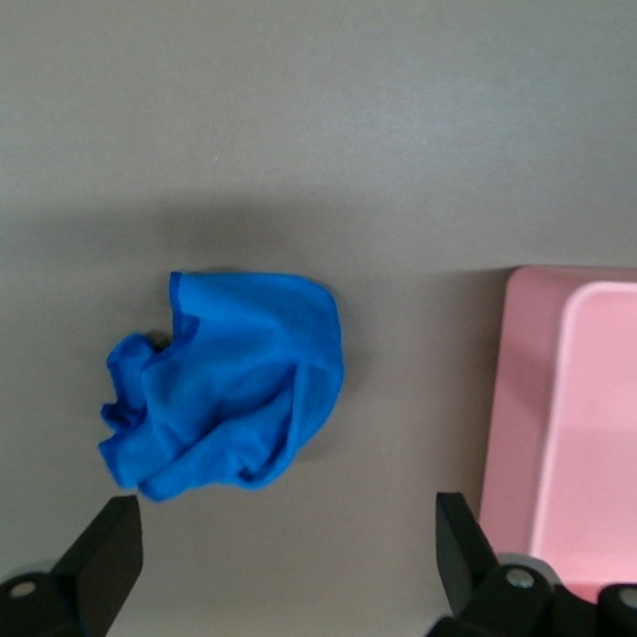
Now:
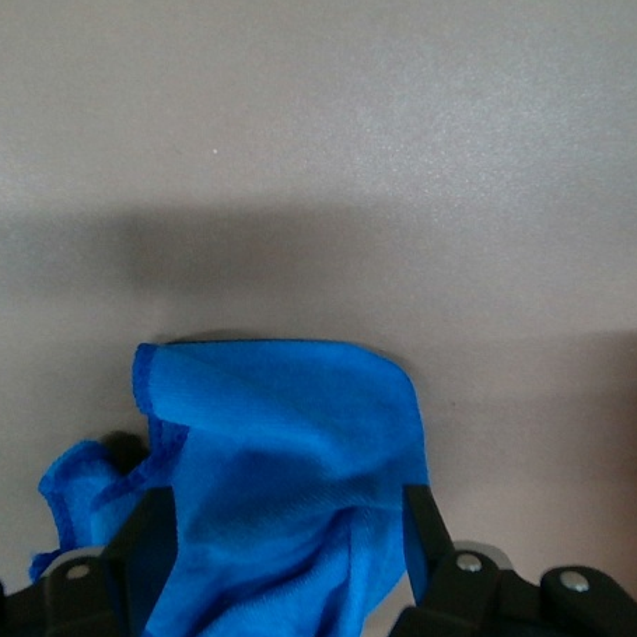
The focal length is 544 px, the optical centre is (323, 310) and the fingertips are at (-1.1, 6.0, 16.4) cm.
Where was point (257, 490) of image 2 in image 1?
[240, 356]
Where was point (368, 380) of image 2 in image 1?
[307, 296]
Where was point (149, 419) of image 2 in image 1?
[174, 317]
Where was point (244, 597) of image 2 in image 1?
[231, 416]
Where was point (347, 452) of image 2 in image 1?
[291, 333]
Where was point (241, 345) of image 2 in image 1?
[231, 275]
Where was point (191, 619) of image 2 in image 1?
[202, 430]
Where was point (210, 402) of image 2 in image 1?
[213, 303]
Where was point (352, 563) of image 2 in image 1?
[294, 395]
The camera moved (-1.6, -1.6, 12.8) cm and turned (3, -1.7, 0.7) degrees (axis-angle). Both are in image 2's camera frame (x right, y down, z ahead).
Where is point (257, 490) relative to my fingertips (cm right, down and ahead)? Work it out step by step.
In image 1: (240, 356)
Lens distortion: small
With the camera's turn undone = (240, 356) rotated by (-3, 1.7, -0.7) degrees = (257, 386)
Shift in y = 386 − 490 = -104 px
Pixels from centre = 386 − 310 = 76 px
Depth = (focal length × move down − pixels from centre × move ahead) ÷ shift = (544 × (-1.6) − 76 × 12.8) ÷ (-104) = (-870.4 − 972.8) ÷ (-104) = -1843.2 ÷ (-104) = 17.7 cm
Right of the camera = (x − centre x) × depth ÷ focal length = (257 − 323) × 17.7 ÷ 544 = -2.1 cm
Down from the camera = (y − centre y) × depth ÷ focal length = (490 − 310) × 17.7 ÷ 544 = 5.9 cm
From the fingertips = (right, down, depth) − fingertips = (-2.1, 5.9, 17.7) − (-1.1, 6.0, 16.4) = (-1.0, -0.1, 1.3) cm
Would closing now pinch that exact spot? maybe
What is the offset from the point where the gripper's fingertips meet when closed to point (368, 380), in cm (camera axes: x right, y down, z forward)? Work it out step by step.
In image 1: (307, 296)
Lens distortion: small
With the camera's turn undone = (307, 296) rotated by (-3, 1.7, -0.7) degrees = (323, 325)
Shift in y = 325 − 380 = -55 px
Pixels from centre = 325 − 310 = 15 px
Depth = (focal length × move down − pixels from centre × move ahead) ÷ shift = (544 × (-1.6) − 15 × 12.8) ÷ (-55) = (-870.4 − 192) ÷ (-55) = -1062.4 ÷ (-55) = 19.3 cm
Right of the camera = (x − centre x) × depth ÷ focal length = (368 − 323) × 19.3 ÷ 544 = 1.6 cm
Down from the camera = (y − centre y) × depth ÷ focal length = (380 − 310) × 19.3 ÷ 544 = 2.5 cm
From the fingertips = (right, down, depth) − fingertips = (1.6, 2.5, 19.3) − (-1.1, 6.0, 16.4) = (2.7, -3.5, 2.9) cm
Would closing now pinch that exact spot? no
